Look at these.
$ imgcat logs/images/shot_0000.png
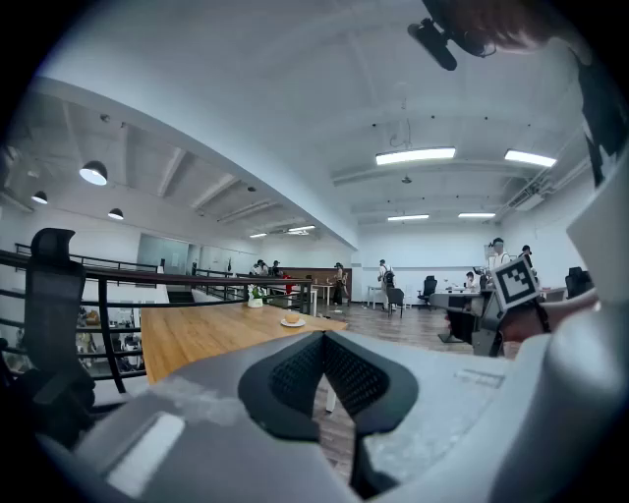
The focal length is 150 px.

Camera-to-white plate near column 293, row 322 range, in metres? 0.85
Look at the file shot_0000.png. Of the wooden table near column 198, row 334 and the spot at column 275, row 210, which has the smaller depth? wooden table near column 198, row 334
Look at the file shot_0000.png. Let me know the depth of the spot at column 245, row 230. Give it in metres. 6.36
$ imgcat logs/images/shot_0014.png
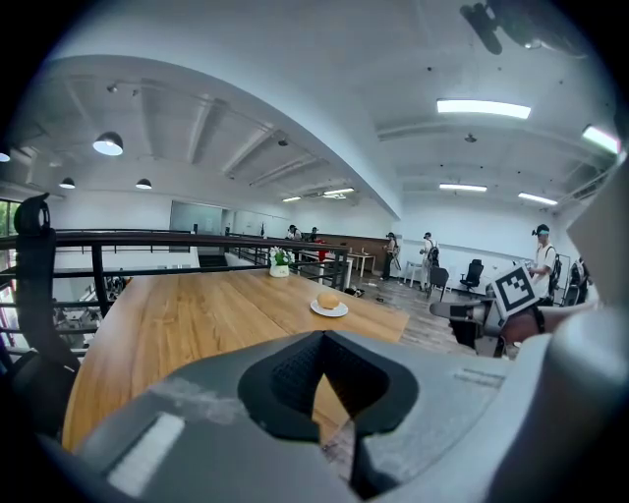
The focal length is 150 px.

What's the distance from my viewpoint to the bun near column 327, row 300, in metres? 0.55
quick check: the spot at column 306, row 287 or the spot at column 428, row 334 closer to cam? spot at column 306, row 287
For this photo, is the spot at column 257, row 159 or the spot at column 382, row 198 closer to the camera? spot at column 382, row 198
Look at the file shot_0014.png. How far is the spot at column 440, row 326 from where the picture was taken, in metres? 1.72
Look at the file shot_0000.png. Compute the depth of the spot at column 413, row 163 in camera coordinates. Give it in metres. 2.51
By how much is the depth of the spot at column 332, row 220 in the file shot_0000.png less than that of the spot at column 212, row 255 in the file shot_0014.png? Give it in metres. 1.58
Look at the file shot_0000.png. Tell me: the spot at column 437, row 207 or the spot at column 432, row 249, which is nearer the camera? spot at column 437, row 207
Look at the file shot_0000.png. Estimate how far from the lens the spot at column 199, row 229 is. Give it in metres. 5.16
